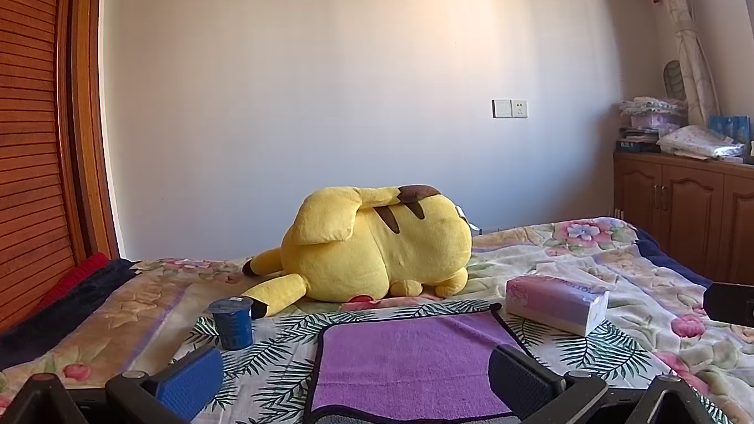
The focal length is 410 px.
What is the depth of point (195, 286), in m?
0.851
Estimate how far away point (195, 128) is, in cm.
165.1
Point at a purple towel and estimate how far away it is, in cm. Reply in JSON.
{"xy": [396, 388], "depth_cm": 45.1}
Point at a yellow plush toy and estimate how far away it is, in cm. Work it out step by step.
Location: (393, 240)
Endpoints: (348, 187), (361, 295)
Size in the image = √((361 − 348)² + (295 − 187)²) = 109 px
Real size ≈ 20.7 cm
Depth = focal length × real size ÷ size in the image = 410 × 20.7 ÷ 109 = 77.9 cm
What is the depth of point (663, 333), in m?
0.520
